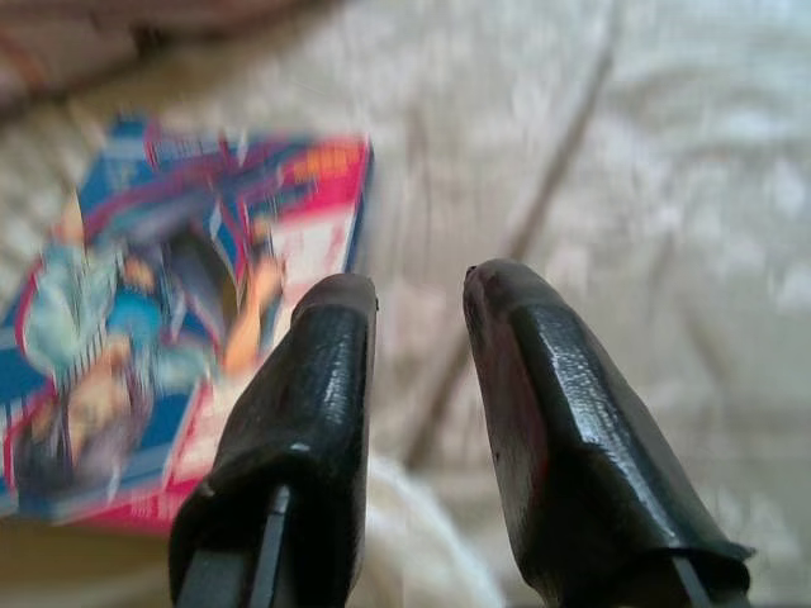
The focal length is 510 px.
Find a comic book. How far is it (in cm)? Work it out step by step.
Position in the image: (165, 285)
Edge pixels: (46, 519), (266, 136)
Apparent span = sqrt((266 - 46)**2 + (519 - 136)**2) = 442 px
Physical span ~ 21.8 cm
Depth = focal length * physical span / apparent span = 510 * 21.8 / 442 = 25.2 cm
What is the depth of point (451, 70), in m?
0.358
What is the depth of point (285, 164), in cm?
29.3
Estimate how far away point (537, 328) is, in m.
0.069
